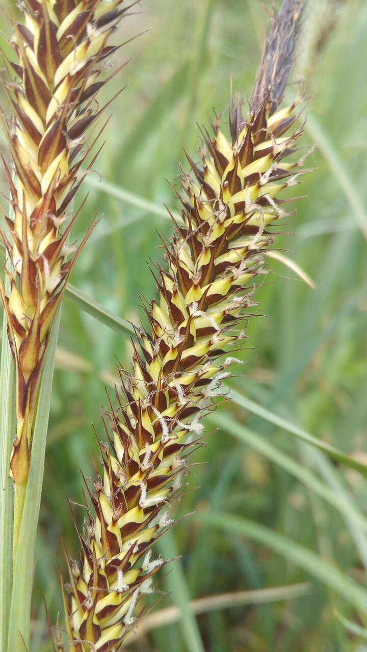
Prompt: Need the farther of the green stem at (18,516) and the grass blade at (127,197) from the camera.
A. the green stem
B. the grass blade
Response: B

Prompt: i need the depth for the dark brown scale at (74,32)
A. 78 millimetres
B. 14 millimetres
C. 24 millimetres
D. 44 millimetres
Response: A

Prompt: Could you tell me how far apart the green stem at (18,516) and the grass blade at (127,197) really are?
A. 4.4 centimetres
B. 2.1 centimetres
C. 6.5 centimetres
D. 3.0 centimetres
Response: C

